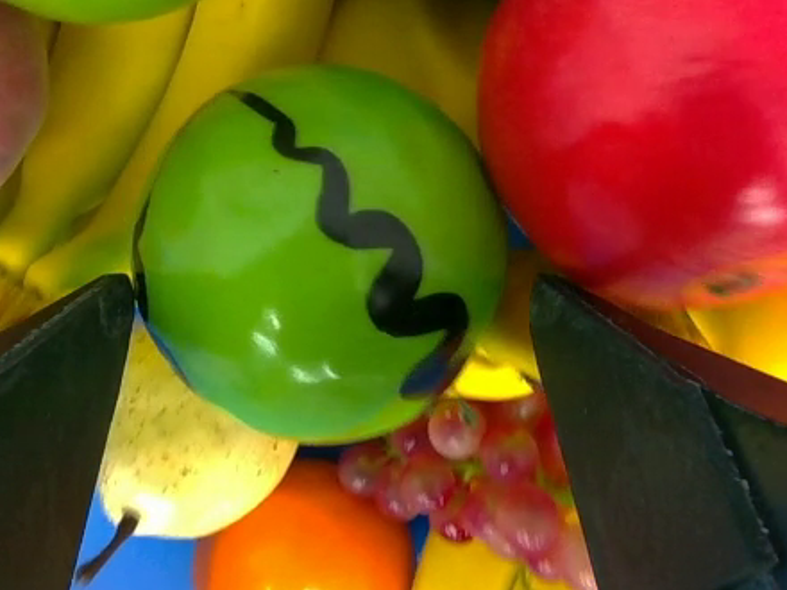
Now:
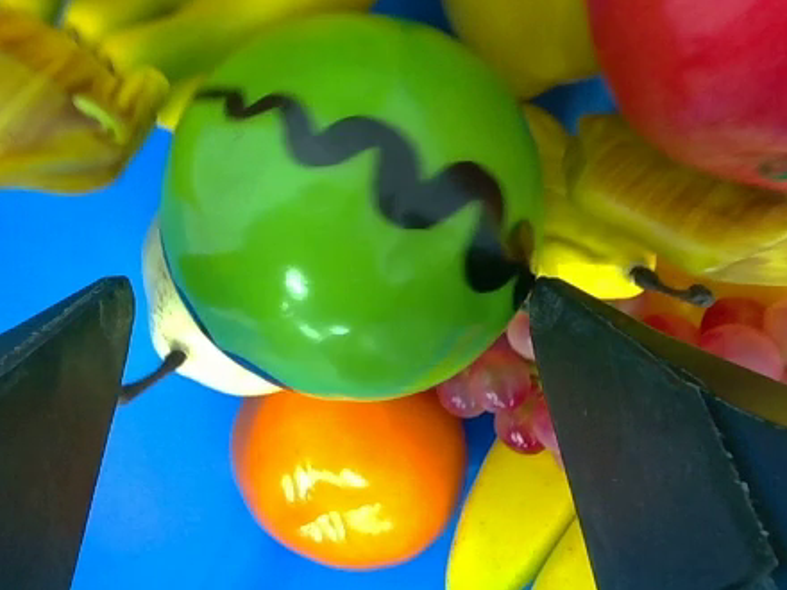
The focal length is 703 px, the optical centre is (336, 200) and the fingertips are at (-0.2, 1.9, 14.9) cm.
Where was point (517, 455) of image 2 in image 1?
[453, 547]
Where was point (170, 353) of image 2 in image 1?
[123, 520]
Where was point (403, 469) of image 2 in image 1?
[357, 576]
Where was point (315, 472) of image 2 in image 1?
out of view
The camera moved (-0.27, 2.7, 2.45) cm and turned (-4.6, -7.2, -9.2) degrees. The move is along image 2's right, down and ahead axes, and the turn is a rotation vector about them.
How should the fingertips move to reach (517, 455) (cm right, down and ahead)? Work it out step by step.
Same point in image 1: (453, 547)
Lens distortion: small
With the camera's turn undone = (453, 547) rotated by (4.6, 7.2, 9.2) degrees = (487, 508)
Shift in y = 508 - 455 = 53 px
Pixels from centre = 508 - 200 = 308 px
Depth = (focal length * move down - pixels from centre * move ahead) / shift = (703 * 2.7 - 308 * 2.45) / 53 = (1898.1 - 754.6) / 53 = 1143.5 / 53 = 21.6 cm
Right of the camera = (x - centre x) * depth / focal length = (517 - 336) * 21.6 / 703 = 5.6 cm
Down from the camera = (y - centre y) * depth / focal length = (455 - 200) * 21.6 / 703 = 7.8 cm
From the fingertips = (right, down, depth) - fingertips = (5.6, 7.8, 21.6) - (-0.2, 1.9, 14.9) = (5.8, 5.9, 6.7) cm
Would closing now pinch that exact spot? no
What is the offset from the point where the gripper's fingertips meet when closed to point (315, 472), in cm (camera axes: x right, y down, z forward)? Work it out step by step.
Same point in image 1: out of view, so can't triangulate
Depth by eye ≈ 23.0 cm
Right of the camera = (x - centre x) * depth / focal length = (315 - 336) * 23.0 / 703 = -0.7 cm
Down from the camera = (y - centre y) * depth / focal length = (472 - 200) * 23.0 / 703 = 8.9 cm
From the fingertips = (right, down, depth) - fingertips = (-0.7, 8.9, 23.0) - (-0.2, 1.9, 14.9) = (-0.5, 7.0, 8.1) cm
Would closing now pinch that exact spot? no
